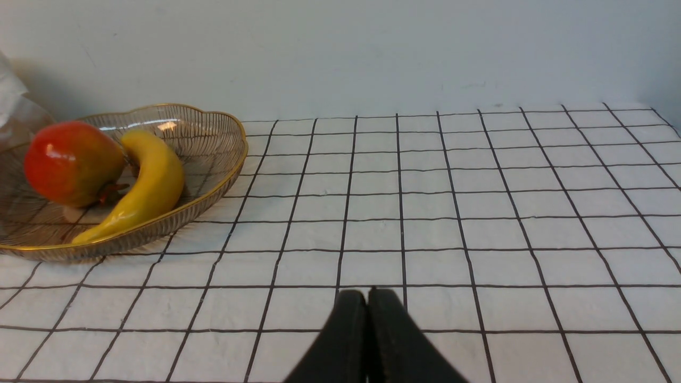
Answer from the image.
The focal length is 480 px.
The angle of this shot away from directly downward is 56 deg.
